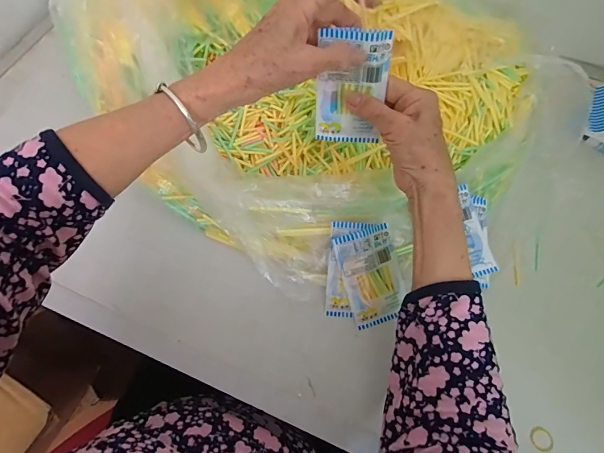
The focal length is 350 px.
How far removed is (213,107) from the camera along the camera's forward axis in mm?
276

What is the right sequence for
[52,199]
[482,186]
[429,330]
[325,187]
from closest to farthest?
[52,199], [429,330], [325,187], [482,186]

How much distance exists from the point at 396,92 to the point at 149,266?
1.035 ft

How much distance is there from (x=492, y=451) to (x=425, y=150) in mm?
225

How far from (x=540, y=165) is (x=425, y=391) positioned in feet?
1.08

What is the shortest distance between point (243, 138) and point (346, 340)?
0.27 meters

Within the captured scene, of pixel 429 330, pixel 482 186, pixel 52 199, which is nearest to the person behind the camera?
pixel 52 199

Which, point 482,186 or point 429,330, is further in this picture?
point 482,186

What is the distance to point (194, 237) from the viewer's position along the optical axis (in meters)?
0.41

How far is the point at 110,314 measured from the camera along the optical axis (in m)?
0.37

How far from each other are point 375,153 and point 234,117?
187 millimetres

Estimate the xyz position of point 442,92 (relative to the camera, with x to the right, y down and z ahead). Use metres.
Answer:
(0.184, -0.176, 0.463)

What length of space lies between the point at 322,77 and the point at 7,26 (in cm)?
50.7

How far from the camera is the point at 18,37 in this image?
527 millimetres

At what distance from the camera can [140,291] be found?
388 mm

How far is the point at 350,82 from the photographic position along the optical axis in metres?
0.33

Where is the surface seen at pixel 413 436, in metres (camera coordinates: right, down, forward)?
(0.085, 0.159, 0.268)

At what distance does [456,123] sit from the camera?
448 millimetres

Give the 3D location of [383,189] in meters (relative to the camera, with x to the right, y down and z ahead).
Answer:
(0.091, -0.041, 0.395)

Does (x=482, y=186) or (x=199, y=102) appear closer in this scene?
(x=199, y=102)

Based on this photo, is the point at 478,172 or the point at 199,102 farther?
the point at 478,172

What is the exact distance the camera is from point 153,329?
1.263 ft

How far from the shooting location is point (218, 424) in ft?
1.18
